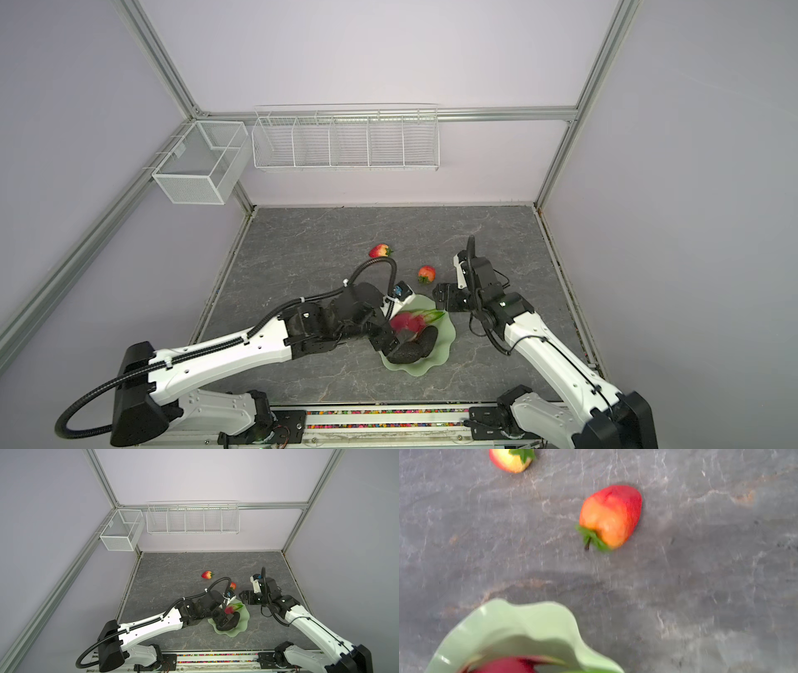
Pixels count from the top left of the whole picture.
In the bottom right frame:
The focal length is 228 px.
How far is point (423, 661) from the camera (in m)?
0.32
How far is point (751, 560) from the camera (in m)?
0.21
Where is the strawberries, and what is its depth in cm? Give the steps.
Location: (611, 516)
Opposite edges: (595, 492), (632, 534)
Apparent size = √((632 - 595)² + (534 - 492)²) = 56 px
True size ≈ 5.3 cm
Distance = focal length × true size / apparent size = 228 × 5.3 / 56 = 21.6 cm
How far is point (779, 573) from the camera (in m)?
0.20
